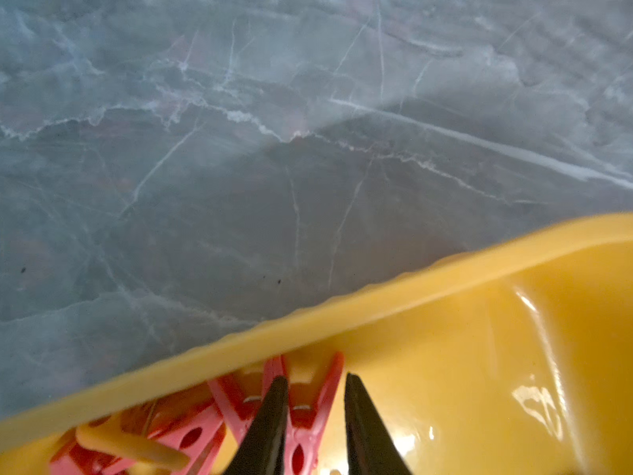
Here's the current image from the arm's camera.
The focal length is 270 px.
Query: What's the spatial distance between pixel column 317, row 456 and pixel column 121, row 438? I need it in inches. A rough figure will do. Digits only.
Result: 3
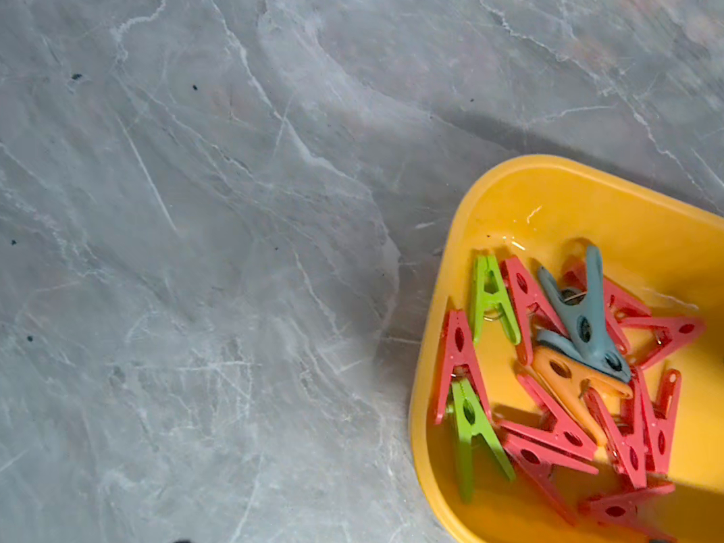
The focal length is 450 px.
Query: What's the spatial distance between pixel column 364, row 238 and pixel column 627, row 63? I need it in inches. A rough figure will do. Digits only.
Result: 9
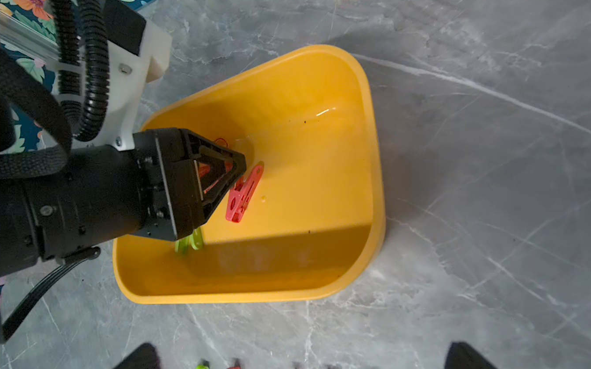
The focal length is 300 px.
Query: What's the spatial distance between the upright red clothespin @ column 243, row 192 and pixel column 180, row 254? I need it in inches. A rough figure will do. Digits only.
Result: 4
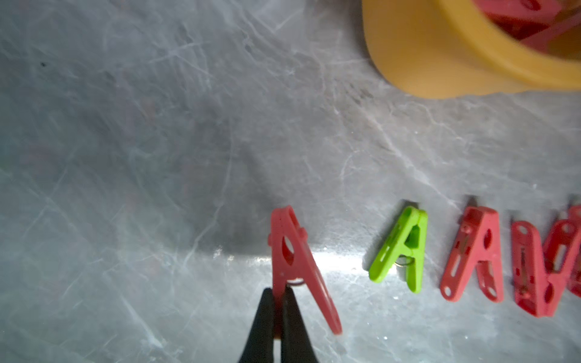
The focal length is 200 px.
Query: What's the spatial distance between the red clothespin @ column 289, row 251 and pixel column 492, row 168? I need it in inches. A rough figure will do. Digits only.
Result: 5
